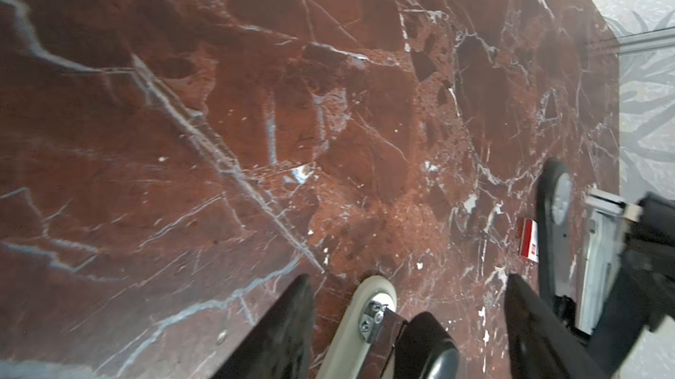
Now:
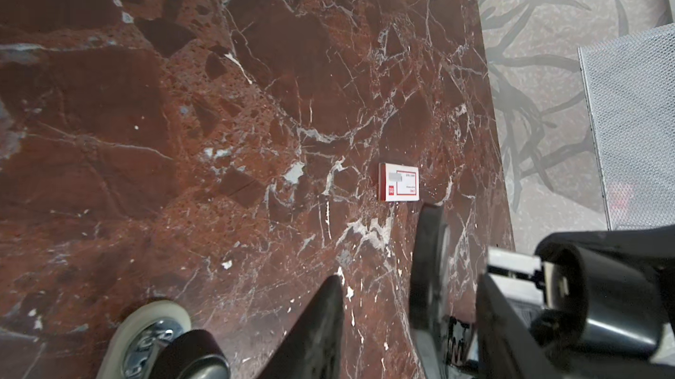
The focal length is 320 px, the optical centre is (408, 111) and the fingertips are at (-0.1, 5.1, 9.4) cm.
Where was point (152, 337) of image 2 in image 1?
[378, 305]
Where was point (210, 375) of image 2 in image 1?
[449, 358]
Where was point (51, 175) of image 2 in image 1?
[353, 151]
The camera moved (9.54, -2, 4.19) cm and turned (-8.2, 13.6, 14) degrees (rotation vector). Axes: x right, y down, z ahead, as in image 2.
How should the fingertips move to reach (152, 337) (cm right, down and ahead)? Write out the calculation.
In image 1: (378, 305)
Lens distortion: small
Without the rotation = (378, 305) rotated by (8.2, -13.6, -14) degrees = (346, 263)
Shift in x = 346 - 152 = 194 px
Pixels from centre = 346 - 408 = -62 px
Depth = (focal length * move right - pixels from centre * move ahead) / shift = (320 * 9.54 - (-62) * 4.19) / 194 = (3052.8 - (-259.78)) / 194 = 3312.58 / 194 = 17.1 cm
Right of the camera ~ -13.7 cm
Down from the camera ~ 11.3 cm
Offset = (right, down, depth) - fingertips = (-13.7, 11.3, 17.1) - (-0.1, 5.1, 9.4) = (-13.6, 6.2, 7.7) cm
Between the fingers? no
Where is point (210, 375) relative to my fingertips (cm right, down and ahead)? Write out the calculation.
In image 1: (449, 358)
Lens distortion: small
Without the rotation = (449, 358) rotated by (8.2, -13.6, -14) degrees = (420, 282)
Shift in x = 420 - 210 = 210 px
Pixels from centre = 420 - 408 = 12 px
Depth = (focal length * move right - pixels from centre * move ahead) / shift = (320 * 9.54 - 12 * 4.19) / 210 = (3052.8 - 50.28) / 210 = 3002.52 / 210 = 14.3 cm
Right of the camera ~ -8.9 cm
Down from the camera ~ 11.1 cm
Offset = (right, down, depth) - fingertips = (-8.9, 11.1, 14.3) - (-0.1, 5.1, 9.4) = (-8.8, 6.0, 4.9) cm
Between the fingers? no
